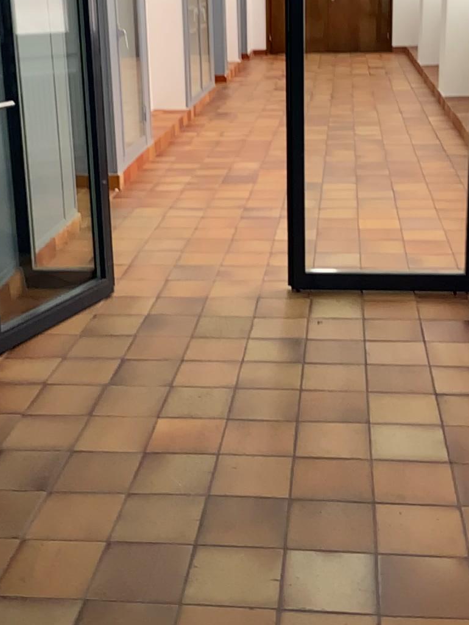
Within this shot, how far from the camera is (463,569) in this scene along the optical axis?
2.59 metres

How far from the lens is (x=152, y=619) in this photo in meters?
2.43

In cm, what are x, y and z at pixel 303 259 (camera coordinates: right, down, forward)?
(34, -26, 478)

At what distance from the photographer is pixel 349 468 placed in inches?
121

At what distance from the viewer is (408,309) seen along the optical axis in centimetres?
430

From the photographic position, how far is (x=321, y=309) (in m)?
4.33

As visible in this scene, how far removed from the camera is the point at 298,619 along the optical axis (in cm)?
243

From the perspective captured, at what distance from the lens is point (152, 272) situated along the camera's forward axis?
484 centimetres

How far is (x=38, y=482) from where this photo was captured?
3.03 metres

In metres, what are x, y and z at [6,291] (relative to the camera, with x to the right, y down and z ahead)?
(-1.04, -0.10, 4.41)

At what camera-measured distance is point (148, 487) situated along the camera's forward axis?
2.99m
